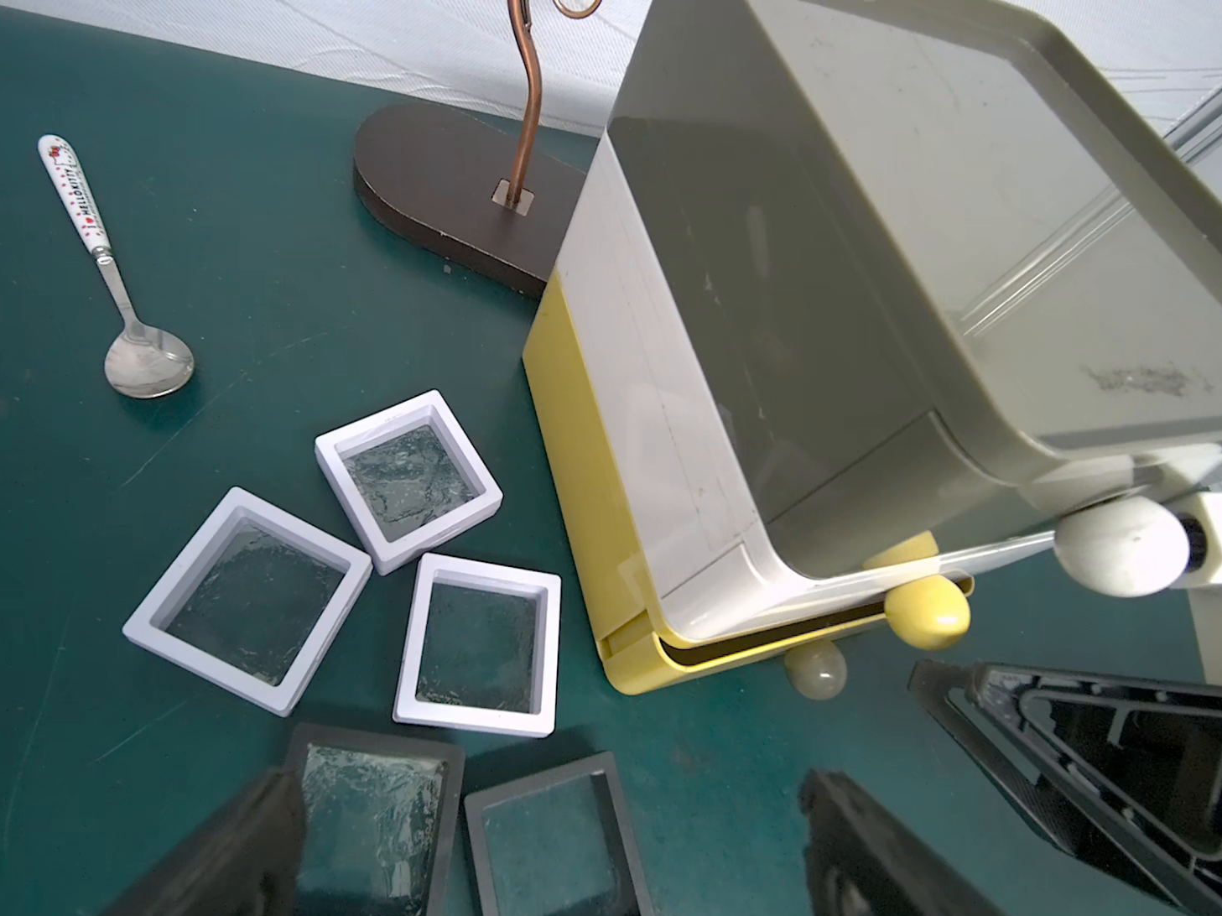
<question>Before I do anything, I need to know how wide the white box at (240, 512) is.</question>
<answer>Looks like 71 millimeters.</answer>
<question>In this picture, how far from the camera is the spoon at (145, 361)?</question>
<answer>That's 267 millimeters.</answer>
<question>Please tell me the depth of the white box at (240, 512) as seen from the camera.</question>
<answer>It's about 251 millimeters away.</answer>
